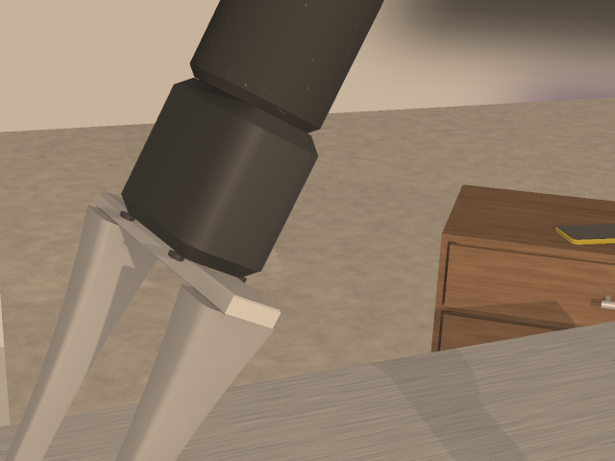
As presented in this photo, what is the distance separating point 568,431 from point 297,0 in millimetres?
762

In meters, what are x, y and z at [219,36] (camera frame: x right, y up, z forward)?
(-0.025, 0.055, 0.269)

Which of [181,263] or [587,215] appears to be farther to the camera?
[587,215]

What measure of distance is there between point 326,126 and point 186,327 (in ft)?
14.947

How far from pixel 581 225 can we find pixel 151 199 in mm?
1333

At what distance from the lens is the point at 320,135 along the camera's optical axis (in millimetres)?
4579

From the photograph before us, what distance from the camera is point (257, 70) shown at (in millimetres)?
264

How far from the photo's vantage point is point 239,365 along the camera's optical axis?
0.266 m

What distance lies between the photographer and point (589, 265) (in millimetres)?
1422

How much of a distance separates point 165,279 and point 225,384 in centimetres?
258.3

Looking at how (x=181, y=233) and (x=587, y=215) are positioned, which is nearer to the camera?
(x=181, y=233)

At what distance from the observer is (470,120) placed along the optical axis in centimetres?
503.0

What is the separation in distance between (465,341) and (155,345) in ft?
3.612

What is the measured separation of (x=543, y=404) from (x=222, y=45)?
2.603 feet

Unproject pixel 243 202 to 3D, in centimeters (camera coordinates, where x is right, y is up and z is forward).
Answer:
(-1.8, 0.8, 26.6)

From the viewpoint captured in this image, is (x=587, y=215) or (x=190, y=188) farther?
(x=587, y=215)

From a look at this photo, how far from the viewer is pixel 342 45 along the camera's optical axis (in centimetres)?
27.1

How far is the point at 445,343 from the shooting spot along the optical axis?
152.4 centimetres

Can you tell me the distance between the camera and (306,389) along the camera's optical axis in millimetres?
989

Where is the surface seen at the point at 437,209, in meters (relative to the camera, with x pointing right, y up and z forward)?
(0.487, 0.077, 3.549)

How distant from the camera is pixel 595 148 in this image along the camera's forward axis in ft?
14.933
